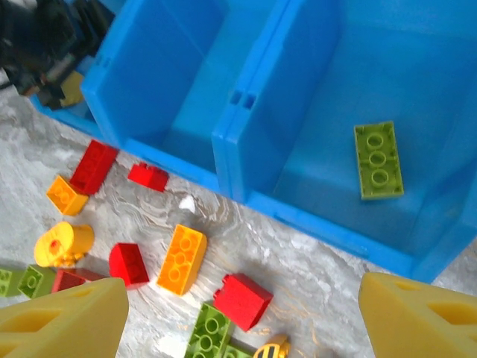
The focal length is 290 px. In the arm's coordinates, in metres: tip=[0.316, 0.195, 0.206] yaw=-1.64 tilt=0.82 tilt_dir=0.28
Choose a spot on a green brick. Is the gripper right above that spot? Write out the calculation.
Green brick: pixel (376, 148)
Where the gripper would land: (314, 278)
Offset right in the picture: about 0.065 m
Offset up in the picture: about 0.107 m
Picture right, in the arm's axes = (cos(yaw), sin(yaw)) = (cos(-1.64), sin(-1.64)) = (-0.069, -0.998)
Picture up, in the arm's axes = (-sin(yaw), cos(yaw)) = (0.998, -0.069)
Move = offset right * picture right + offset up * picture up = 0.065 * (-0.069, -0.998) + 0.107 * (0.998, -0.069) = (0.102, -0.072) m
Target = tip + move = (0.316, 0.195) + (0.102, -0.072) = (0.418, 0.123) m
Length of the move = sqrt(0.102^2 + (-0.072)^2) = 0.125 m
Lined up (within 0.02 m)? 0.125 >= 0.02, so no
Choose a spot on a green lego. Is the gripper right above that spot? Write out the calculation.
Green lego: pixel (212, 330)
Where the gripper would land: (314, 278)
Offset right in the picture: about -0.094 m
Offset up in the picture: about -0.044 m
Picture right, in the arm's axes = (cos(yaw), sin(yaw)) = (cos(-1.64), sin(-1.64)) = (-0.069, -0.998)
Picture up, in the arm's axes = (-sin(yaw), cos(yaw)) = (0.998, -0.069)
Move = offset right * picture right + offset up * picture up = -0.094 * (-0.069, -0.998) + (-0.044) * (0.998, -0.069) = (-0.037, 0.097) m
Target = tip + move = (0.316, 0.195) + (-0.037, 0.097) = (0.279, 0.292) m
Length of the move = sqrt((-0.037)^2 + 0.097^2) = 0.104 m
Lined up (within 0.02 m)? 0.104 >= 0.02, so no
